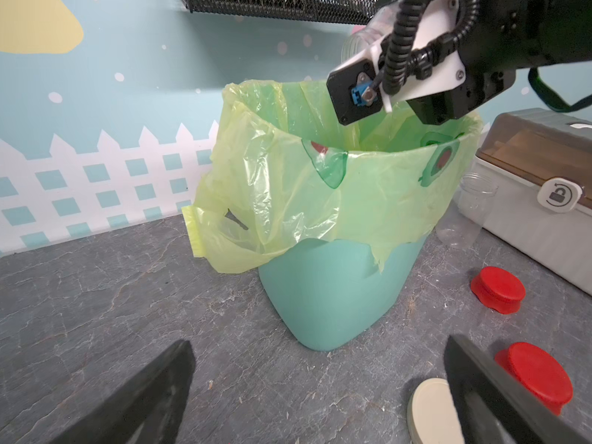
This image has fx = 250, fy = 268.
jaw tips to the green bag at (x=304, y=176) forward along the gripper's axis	3 in
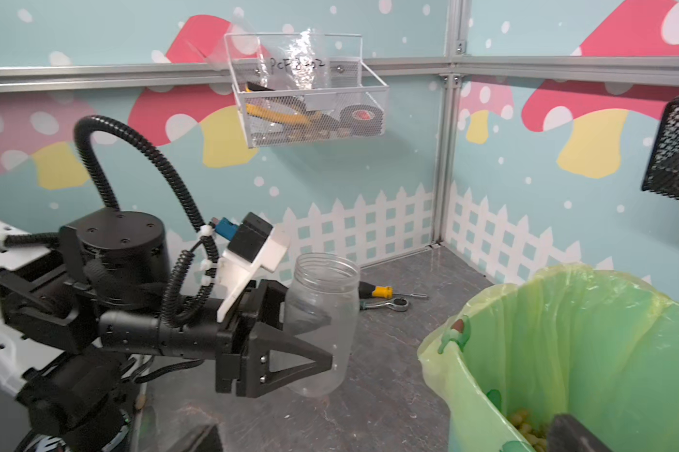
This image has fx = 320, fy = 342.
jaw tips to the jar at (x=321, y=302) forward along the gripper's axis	8 in
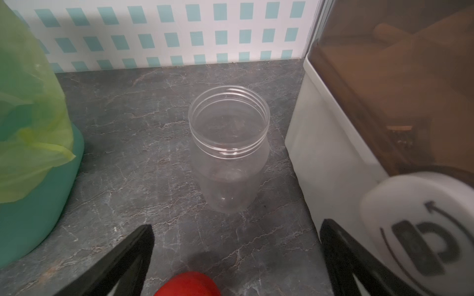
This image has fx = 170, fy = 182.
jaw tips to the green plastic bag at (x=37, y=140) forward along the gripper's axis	3 in
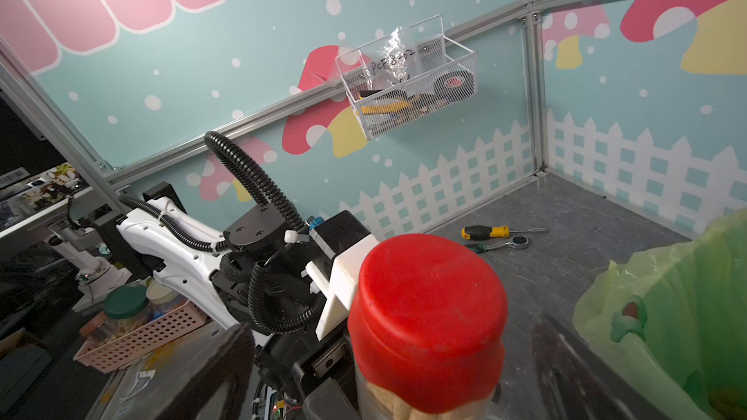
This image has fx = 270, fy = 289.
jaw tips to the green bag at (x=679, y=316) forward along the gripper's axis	4 in
